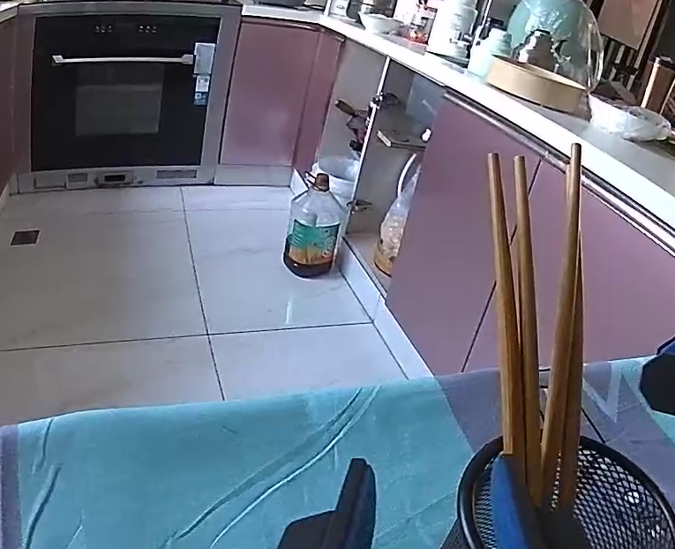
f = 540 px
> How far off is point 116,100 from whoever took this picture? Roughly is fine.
6 feet.
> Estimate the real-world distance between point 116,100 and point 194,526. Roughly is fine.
7 feet.
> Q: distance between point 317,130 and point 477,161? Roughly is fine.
4 feet.
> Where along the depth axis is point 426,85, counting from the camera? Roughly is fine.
4 feet.
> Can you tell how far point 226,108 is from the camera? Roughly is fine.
7 feet.
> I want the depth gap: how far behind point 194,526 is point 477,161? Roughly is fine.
3 feet.
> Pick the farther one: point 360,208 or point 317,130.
Point 317,130.
